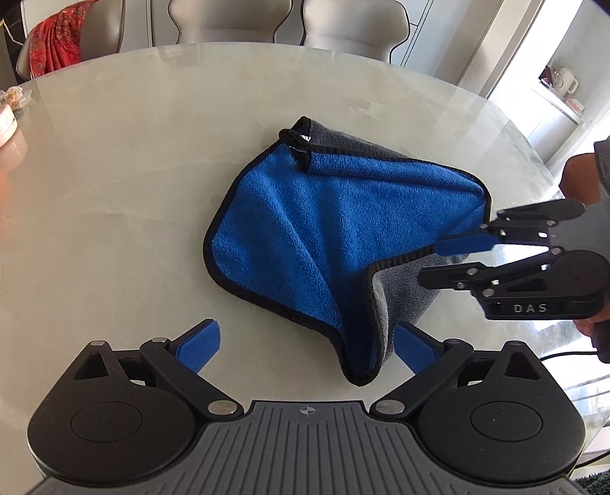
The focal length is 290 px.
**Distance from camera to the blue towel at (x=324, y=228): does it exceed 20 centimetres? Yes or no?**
Yes

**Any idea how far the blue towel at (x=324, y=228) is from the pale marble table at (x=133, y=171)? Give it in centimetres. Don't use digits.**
Twenty-two centimetres

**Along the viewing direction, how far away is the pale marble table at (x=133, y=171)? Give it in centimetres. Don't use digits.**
Twenty-six centimetres

